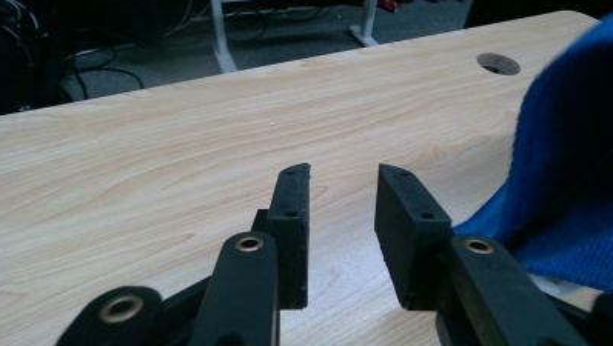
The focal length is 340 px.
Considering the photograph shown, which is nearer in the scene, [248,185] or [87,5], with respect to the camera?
[248,185]

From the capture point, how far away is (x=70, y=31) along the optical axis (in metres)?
1.496

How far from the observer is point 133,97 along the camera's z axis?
0.310 m

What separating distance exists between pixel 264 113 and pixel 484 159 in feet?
0.640

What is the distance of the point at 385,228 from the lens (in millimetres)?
93

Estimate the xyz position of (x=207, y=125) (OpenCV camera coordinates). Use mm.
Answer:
(-86, -41, 290)

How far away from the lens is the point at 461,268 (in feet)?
0.207

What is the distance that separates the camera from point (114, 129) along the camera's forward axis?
281 mm

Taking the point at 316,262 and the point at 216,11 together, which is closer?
the point at 316,262

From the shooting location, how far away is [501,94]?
345mm

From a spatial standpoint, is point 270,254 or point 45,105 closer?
point 270,254

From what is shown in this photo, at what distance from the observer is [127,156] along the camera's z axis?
0.261m

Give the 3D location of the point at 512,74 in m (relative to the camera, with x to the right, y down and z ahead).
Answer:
(0.232, -0.112, 0.373)

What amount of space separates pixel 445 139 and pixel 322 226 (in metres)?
0.146

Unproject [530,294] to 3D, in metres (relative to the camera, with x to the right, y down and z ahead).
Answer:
(0.038, 0.020, 0.055)

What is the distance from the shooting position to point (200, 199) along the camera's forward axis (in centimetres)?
23.7

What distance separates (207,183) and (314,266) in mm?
101

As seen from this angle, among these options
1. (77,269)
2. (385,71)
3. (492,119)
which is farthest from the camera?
(385,71)

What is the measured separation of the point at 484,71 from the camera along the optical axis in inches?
14.75

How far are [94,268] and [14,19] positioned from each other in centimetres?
142.9

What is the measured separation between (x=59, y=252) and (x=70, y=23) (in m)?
1.719

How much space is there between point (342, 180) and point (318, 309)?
10.0cm

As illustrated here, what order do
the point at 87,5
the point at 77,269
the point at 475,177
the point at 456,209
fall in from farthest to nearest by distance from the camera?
the point at 87,5, the point at 475,177, the point at 456,209, the point at 77,269
